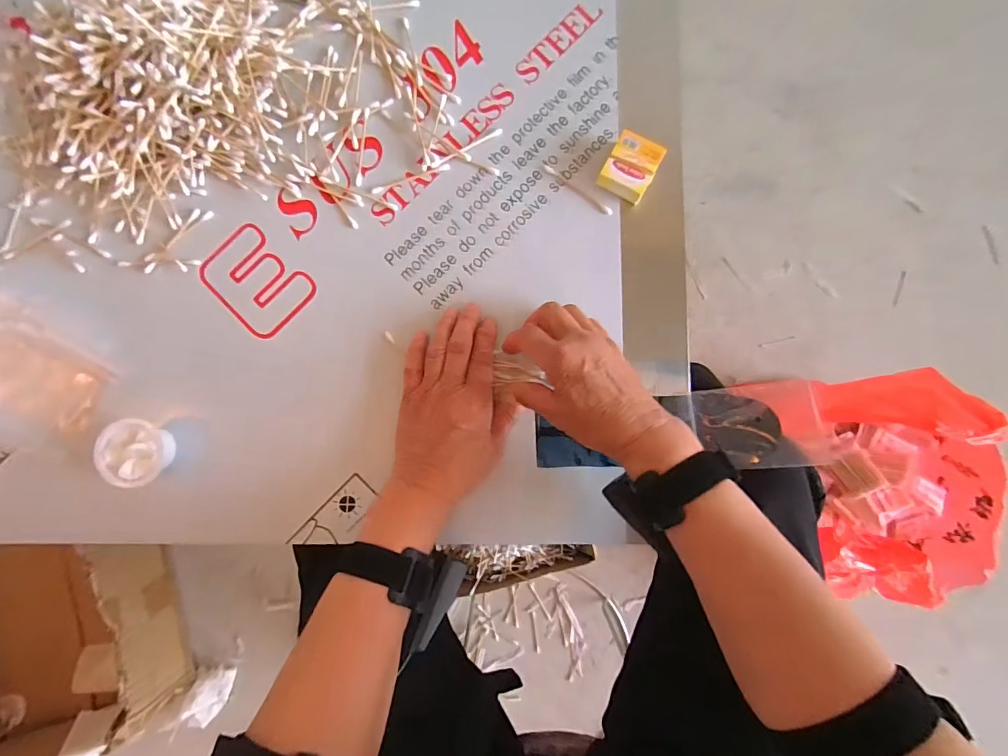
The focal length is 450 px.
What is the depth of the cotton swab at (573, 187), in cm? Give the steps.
Edges: (542, 166), (611, 215)
True size ~ 7.6 cm
Size in the image = sqrt((611 - 542)**2 + (215 - 166)**2) = 85 px
Distance = focal length * true size / size in the image = 450 * 7.6 / 85 = 40.2 cm
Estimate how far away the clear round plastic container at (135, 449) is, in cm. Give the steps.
Edges: (92, 453), (176, 453)
True size ~ 6.9 cm
Size in the image = 176 - 92 = 84 px
Distance = focal length * true size / size in the image = 450 * 6.9 / 84 = 37.0 cm
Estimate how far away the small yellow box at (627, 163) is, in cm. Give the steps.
Edges: (646, 138), (616, 196)
True size ~ 5.7 cm
Size in the image = sqrt((646 - 616)**2 + (196 - 138)**2) = 65 px
Distance = focal length * true size / size in the image = 450 * 5.7 / 65 = 39.5 cm
